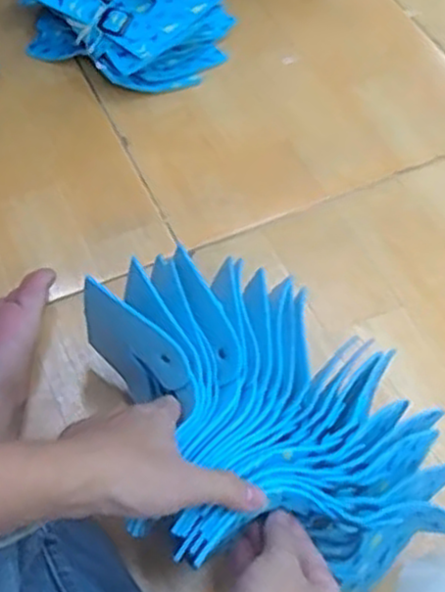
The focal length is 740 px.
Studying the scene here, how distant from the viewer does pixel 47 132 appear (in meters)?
0.743

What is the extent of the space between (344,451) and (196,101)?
406 millimetres

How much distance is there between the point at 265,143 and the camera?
0.773 metres

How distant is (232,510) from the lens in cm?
47.5

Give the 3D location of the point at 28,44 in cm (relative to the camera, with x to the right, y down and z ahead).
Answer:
(-21.7, -28.4, 78.0)

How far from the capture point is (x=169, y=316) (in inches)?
21.92

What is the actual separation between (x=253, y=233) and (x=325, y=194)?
3.53 inches

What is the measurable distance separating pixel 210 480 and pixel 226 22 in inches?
21.47

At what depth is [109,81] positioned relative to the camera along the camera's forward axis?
0.763m

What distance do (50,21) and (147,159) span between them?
207mm

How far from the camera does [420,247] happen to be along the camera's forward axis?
745 millimetres

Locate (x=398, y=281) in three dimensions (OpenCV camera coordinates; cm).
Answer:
(15.9, -1.9, 72.7)

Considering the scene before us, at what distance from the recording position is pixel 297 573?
1.544 feet

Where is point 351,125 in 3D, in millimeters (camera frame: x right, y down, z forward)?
(136, -185, 802)

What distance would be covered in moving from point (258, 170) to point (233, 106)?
0.278 ft

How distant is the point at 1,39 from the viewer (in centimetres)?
79.7

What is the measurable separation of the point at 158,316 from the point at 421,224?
0.326 m

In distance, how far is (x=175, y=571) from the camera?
23.57 inches
